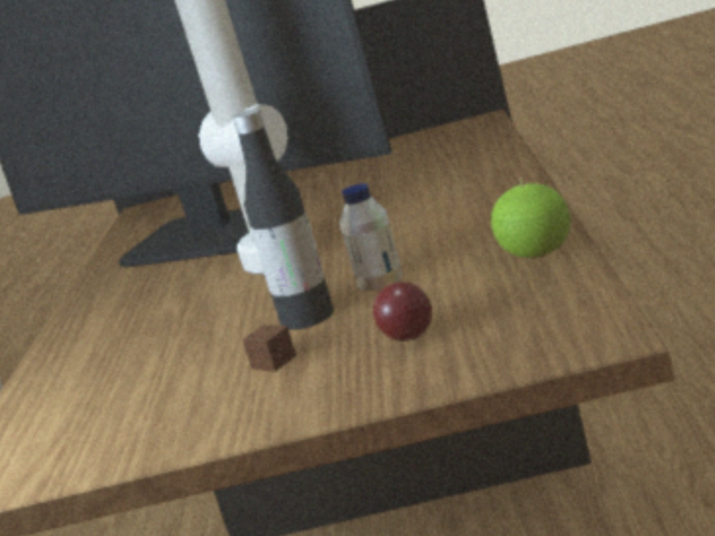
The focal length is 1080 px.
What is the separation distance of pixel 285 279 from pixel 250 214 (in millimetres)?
77

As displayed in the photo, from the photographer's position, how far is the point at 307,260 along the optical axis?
1120mm

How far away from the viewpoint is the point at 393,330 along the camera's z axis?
101.7 cm

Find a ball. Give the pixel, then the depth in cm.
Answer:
[403,311], 100.9 cm

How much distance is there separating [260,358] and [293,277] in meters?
0.101

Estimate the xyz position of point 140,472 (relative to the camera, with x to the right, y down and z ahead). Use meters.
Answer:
(-0.186, 0.174, 0.937)

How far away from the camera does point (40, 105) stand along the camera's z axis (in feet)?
5.072

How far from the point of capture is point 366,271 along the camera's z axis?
1.180m

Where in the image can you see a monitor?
[126, 67]

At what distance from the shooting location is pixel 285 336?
3.495 ft

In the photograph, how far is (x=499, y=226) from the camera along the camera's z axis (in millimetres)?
1129

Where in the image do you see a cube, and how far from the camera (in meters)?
[270,348], 1.049 meters

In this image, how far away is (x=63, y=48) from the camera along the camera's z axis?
1493mm

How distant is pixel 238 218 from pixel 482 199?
1.234 feet

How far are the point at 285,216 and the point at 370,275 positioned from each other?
0.441 feet

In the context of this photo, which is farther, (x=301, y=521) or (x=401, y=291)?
(x=301, y=521)

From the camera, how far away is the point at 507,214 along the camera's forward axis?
3.672 feet

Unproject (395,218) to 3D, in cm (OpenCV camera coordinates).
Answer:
(5.0, -6.4, 140.0)

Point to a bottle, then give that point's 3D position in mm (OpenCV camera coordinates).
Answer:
(368, 240), at (12, -30, 1166)
